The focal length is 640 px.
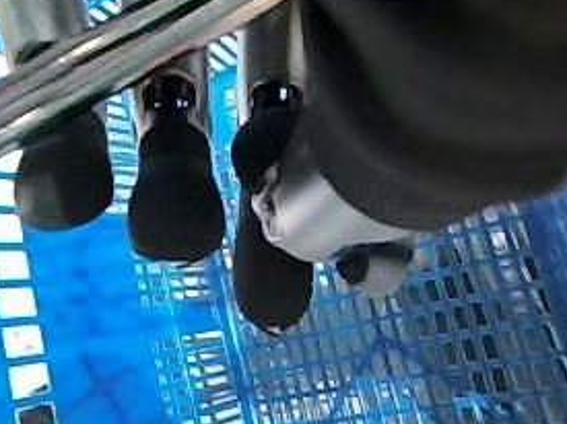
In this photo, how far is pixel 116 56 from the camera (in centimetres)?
10.1

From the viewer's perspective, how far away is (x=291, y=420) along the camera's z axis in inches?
17.56

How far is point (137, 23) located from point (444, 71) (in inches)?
2.12

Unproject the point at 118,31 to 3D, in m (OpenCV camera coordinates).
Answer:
(-0.026, -0.028, 0.100)

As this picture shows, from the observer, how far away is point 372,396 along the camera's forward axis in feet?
1.42

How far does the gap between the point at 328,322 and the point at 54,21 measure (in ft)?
1.17

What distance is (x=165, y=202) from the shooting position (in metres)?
0.13

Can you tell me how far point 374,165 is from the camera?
0.08 m

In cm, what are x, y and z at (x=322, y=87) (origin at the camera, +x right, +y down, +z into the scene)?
(0.4, -1.4, 7.6)

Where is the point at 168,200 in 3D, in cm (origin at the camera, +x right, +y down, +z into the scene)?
(-2.3, -0.2, 12.7)

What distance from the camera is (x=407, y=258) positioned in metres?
0.14

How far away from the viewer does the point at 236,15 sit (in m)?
0.10

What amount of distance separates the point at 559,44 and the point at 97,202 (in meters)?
0.09

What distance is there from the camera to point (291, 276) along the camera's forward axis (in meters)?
0.14

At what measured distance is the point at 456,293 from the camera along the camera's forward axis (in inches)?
16.45

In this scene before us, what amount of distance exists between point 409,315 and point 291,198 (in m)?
0.34
